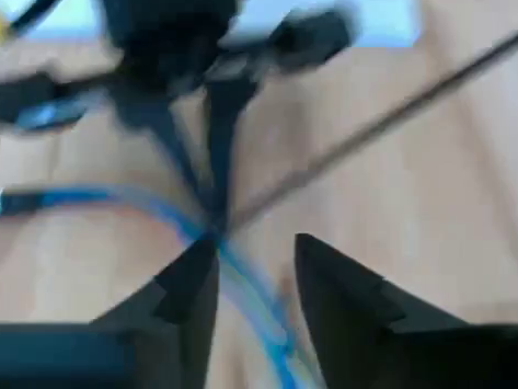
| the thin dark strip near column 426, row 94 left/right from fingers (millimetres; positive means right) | 126 |
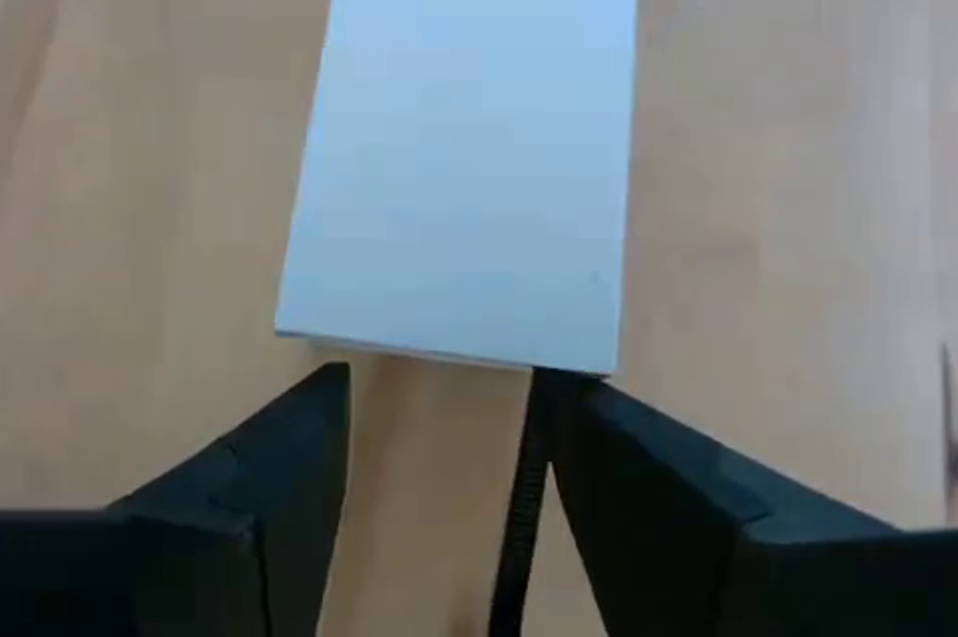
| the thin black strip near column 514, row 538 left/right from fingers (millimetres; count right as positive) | 16 |
